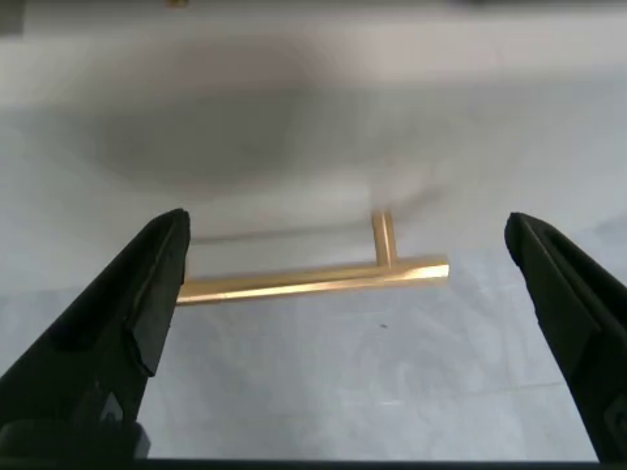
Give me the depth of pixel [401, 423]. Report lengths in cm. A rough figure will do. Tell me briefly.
About 61 centimetres from the camera.

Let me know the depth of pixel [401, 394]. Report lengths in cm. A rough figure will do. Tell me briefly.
62 centimetres, roughly.

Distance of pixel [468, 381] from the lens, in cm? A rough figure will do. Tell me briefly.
Maybe 63 centimetres.

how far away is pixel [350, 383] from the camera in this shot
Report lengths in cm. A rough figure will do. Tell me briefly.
The camera is 62 centimetres from pixel [350, 383].

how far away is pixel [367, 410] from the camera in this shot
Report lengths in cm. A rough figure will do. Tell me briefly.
62 centimetres.

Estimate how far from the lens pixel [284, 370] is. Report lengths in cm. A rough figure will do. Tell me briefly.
Somewhere near 62 centimetres.

